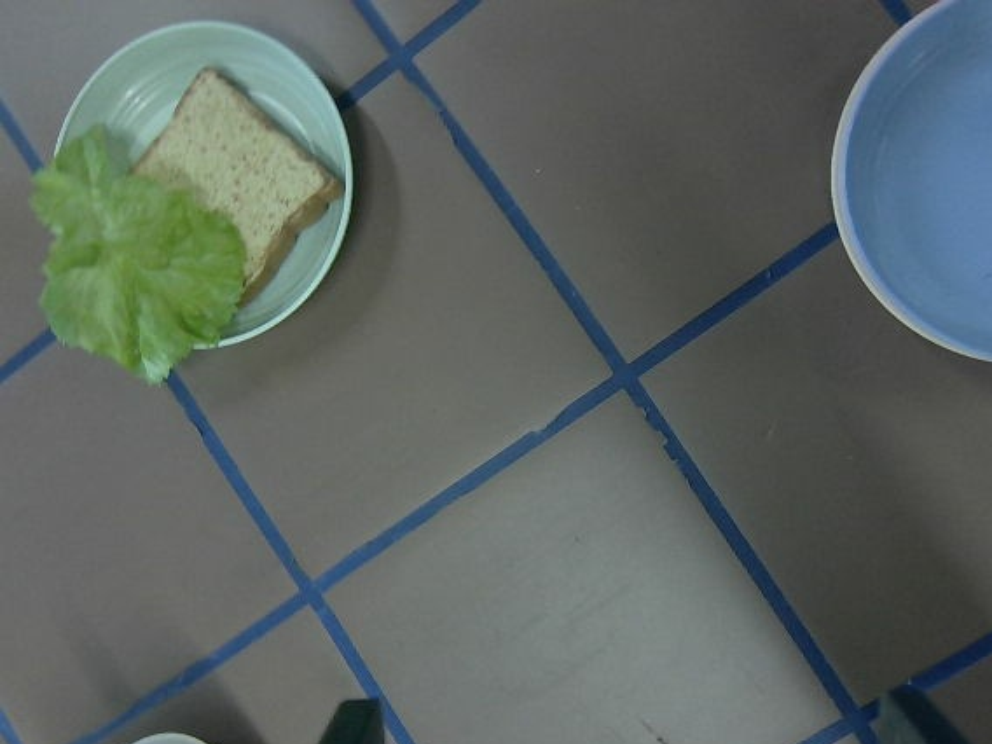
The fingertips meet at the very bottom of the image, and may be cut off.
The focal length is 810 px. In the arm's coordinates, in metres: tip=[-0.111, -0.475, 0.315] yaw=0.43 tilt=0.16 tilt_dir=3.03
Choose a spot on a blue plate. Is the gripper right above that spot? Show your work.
Blue plate: pixel (975, 161)
Where the gripper would land: (659, 505)
Error right in the image ≈ 0.174 m
Error up in the image ≈ 0.192 m
Image right, in the arm's axes = (cos(yaw), sin(yaw)) = (cos(0.43), sin(0.43)) = (0.909, 0.417)
Image up, in the arm's axes = (-sin(yaw), cos(yaw)) = (-0.417, 0.909)
Move = error right × image right + error up × image up = 0.174 × (0.909, 0.417) + 0.192 × (-0.417, 0.909) = (0.078, 0.247) m
New position = tip + move = (-0.111, -0.475) + (0.078, 0.247) = (-0.033, -0.228) m
Length of the move = √(0.078² + 0.247²) = 0.259 m
Lined up (within 0.02 m)? 0.259 ≥ 0.02, so no
